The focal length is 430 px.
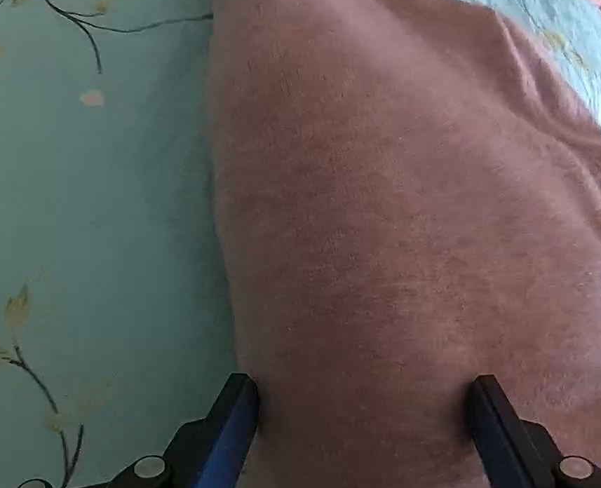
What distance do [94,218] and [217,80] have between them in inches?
2.81

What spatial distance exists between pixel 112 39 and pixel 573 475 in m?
0.24

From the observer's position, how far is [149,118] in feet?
0.57

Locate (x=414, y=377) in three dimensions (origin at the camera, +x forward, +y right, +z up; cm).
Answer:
(11.7, 3.2, -3.8)

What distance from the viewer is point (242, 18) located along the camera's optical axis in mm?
166

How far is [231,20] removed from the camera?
6.67 inches

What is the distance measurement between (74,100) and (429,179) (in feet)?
0.51

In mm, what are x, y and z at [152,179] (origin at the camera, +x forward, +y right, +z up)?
(166, -60, 26)

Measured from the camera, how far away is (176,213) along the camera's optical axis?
16.4cm

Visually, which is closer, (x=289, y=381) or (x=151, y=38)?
(x=289, y=381)

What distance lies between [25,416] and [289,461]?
92mm

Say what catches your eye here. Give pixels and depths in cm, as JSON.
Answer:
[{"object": "fuzzy pink garment", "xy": [412, 248], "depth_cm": 13.5}]

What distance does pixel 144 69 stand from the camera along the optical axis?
7.20 inches

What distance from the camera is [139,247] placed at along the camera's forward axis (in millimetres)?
154

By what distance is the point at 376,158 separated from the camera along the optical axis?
0.14 metres

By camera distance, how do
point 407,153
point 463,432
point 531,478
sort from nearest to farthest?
point 531,478 → point 463,432 → point 407,153

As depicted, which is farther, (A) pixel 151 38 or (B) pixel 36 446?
(A) pixel 151 38

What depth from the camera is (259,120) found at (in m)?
0.15
